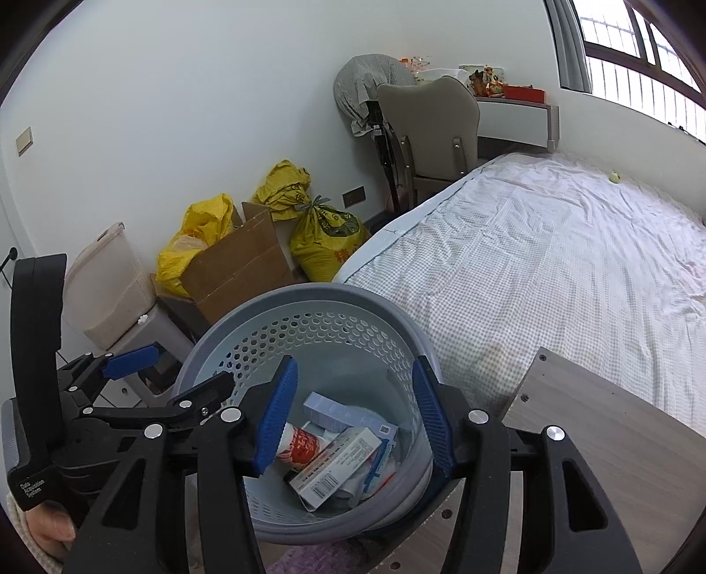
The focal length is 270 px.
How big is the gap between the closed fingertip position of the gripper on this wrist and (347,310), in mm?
178

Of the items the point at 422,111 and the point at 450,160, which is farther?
the point at 450,160

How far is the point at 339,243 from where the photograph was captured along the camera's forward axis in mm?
1202

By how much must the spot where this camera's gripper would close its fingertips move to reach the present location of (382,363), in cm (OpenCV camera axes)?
(3.3, 3.8, 19.4)

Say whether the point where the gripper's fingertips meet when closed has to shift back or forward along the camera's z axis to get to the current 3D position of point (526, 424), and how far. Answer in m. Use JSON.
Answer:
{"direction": "forward", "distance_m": 0.043}

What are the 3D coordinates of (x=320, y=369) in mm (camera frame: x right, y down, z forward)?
(-50, 100, 388)

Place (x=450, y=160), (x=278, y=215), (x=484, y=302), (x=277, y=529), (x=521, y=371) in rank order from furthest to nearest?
(x=278, y=215) > (x=450, y=160) > (x=484, y=302) > (x=521, y=371) > (x=277, y=529)

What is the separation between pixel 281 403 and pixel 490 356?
318 millimetres

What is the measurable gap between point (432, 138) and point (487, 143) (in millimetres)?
334

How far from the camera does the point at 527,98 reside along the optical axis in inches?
32.25

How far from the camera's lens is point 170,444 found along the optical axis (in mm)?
62

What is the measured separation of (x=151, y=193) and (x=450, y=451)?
1.196m

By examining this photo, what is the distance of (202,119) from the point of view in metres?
0.799

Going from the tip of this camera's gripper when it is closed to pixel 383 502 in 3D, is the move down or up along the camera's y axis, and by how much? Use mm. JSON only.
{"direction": "down", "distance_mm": 95}

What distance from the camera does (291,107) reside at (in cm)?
102.6

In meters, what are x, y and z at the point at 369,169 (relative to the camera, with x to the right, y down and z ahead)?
(0.088, -0.794, 1.496)

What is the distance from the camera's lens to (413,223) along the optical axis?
636mm

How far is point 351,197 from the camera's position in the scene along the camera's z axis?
1513mm

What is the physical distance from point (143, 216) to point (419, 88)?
118.2cm

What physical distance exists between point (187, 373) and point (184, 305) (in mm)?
946

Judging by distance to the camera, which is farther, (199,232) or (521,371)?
(199,232)

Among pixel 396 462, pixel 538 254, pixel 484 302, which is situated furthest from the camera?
pixel 538 254

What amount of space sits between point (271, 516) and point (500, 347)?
0.339m

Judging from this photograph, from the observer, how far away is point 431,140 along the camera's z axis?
0.977 meters

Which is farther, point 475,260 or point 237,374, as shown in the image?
point 475,260

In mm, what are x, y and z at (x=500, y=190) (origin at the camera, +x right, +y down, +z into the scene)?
(437, -331, 679)

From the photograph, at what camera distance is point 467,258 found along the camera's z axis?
479 millimetres
